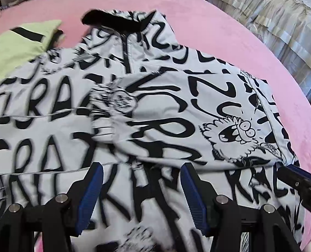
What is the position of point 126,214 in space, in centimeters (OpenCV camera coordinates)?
(-3.3, 10.4, 17.7)

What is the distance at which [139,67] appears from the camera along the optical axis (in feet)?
1.13

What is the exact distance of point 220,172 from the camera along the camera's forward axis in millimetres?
233

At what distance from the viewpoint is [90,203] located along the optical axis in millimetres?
80

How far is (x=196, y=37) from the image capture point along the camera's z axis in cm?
47.1

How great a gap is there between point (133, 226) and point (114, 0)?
3.112 feet

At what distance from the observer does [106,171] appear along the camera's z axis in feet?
0.69

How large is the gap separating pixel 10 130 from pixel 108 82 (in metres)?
0.20

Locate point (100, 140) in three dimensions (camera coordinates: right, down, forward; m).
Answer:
(-0.080, 0.021, 0.237)

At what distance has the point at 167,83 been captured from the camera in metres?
0.32

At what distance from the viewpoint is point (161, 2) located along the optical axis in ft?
2.29

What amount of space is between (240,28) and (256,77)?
1.329 feet

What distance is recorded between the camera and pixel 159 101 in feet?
0.96

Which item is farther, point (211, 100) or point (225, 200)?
point (211, 100)

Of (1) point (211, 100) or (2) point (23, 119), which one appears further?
(1) point (211, 100)

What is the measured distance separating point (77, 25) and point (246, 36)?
2.193 feet

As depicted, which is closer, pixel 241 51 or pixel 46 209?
pixel 46 209
